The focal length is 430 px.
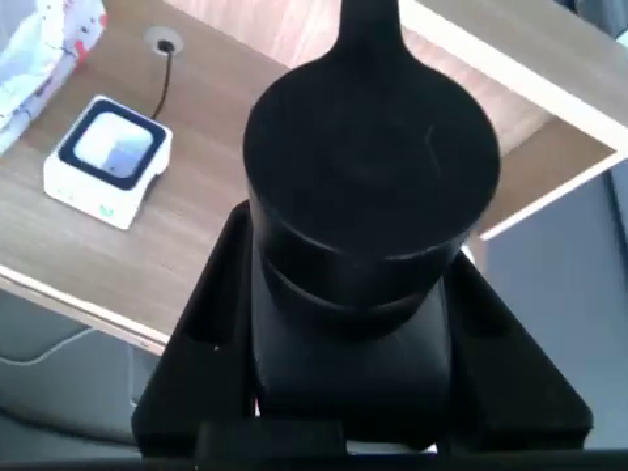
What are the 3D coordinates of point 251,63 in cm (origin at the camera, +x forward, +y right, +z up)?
(66.8, -9.9, 27.4)

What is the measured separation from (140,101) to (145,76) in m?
0.046

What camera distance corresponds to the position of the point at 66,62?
19.86 inches

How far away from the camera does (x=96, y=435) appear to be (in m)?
0.937

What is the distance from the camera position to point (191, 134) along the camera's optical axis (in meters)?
0.579

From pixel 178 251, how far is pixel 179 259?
0.010m

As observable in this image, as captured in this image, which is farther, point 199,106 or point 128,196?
point 199,106

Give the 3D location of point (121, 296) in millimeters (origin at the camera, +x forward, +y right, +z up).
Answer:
(455, -211, -67)

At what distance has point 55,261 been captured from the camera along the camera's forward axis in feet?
1.437

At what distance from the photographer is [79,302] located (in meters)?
0.434

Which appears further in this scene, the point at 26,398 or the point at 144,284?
the point at 26,398

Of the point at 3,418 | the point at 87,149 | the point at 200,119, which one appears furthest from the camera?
the point at 3,418

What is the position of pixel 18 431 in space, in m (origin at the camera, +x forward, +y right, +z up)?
(0.877, -0.637, -0.424)

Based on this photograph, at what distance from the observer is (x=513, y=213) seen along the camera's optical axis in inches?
26.25

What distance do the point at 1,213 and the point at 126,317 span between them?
17.2 centimetres

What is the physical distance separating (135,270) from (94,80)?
272 millimetres

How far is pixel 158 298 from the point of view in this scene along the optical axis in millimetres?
472

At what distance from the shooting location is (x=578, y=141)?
0.604 metres

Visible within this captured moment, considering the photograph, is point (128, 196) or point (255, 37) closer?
point (128, 196)

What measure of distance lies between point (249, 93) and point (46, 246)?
36.5 centimetres

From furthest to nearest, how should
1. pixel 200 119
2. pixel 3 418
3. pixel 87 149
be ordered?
pixel 3 418
pixel 200 119
pixel 87 149

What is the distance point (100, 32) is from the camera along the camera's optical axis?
0.577 meters

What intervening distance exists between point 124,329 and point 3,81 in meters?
0.299
